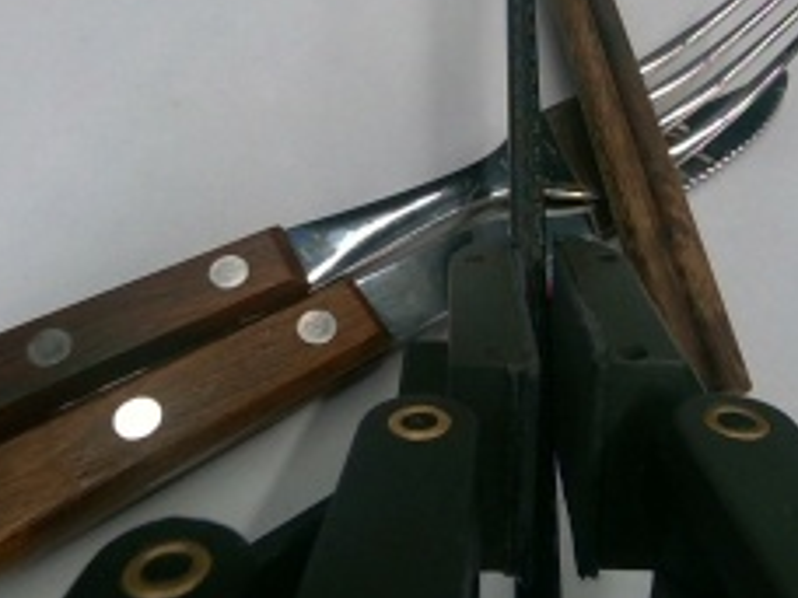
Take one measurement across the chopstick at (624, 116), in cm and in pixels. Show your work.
True size ≈ 1.2 cm
Edges: (588, 130), (647, 109)
Size in pixels = √((647 − 588)² + (130 − 109)²) = 63 px
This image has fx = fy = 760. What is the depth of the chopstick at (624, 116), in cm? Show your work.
Distance from the camera = focal length × true size ÷ size in pixels = 760 × 1.2 ÷ 63 = 14.5 cm
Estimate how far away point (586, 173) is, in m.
0.139
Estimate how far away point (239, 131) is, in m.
0.143
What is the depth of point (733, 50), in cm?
16.6
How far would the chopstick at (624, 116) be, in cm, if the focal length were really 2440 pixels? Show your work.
Distance from the camera = focal length × true size ÷ size in pixels = 2440 × 1.2 ÷ 63 = 46.5 cm
